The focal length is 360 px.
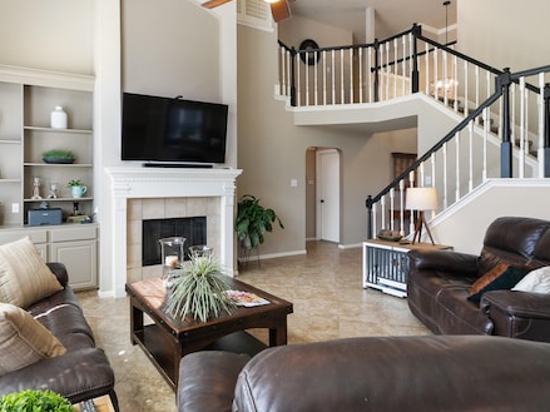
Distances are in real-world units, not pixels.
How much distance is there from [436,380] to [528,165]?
469cm

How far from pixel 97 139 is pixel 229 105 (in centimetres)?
174

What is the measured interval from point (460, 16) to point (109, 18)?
5375 mm

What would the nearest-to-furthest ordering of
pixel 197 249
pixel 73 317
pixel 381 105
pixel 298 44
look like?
pixel 73 317
pixel 197 249
pixel 381 105
pixel 298 44

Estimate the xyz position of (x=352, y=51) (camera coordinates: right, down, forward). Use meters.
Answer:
(1.40, -2.84, 6.66)

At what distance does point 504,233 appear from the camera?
3.23 metres

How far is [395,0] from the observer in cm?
703

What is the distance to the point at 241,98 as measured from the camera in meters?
5.56

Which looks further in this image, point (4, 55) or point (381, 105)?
point (381, 105)

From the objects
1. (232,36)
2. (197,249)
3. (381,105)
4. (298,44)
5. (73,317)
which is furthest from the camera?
(298,44)

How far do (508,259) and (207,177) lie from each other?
3088mm

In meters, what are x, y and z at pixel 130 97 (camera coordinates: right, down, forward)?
(-1.60, -1.21, 3.78)

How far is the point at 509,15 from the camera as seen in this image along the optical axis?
5593 mm

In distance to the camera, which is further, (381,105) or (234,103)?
(381,105)

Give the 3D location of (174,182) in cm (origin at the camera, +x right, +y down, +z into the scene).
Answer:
(-122, -29, 423)

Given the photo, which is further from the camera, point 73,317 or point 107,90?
point 107,90

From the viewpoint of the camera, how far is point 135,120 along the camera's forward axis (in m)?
3.85

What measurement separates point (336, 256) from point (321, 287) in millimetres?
1944

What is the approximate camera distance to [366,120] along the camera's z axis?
6.00 metres

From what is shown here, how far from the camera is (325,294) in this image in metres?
4.19

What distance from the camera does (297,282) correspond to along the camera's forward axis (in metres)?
4.68

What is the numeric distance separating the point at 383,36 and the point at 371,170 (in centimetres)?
336

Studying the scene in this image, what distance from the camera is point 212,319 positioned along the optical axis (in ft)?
6.90
